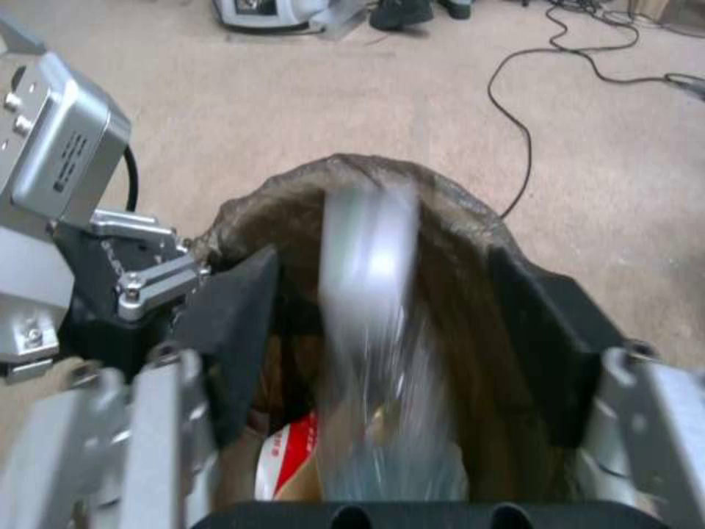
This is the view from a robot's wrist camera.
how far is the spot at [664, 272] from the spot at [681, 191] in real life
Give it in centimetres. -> 23.2 centimetres
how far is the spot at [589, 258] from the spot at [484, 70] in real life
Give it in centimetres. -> 61.6 centimetres
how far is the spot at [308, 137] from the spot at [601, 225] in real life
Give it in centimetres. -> 69.2 centimetres
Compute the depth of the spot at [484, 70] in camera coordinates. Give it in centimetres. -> 110.9 centimetres
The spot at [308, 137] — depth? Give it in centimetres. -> 94.1 centimetres
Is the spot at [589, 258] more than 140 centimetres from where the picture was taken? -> no
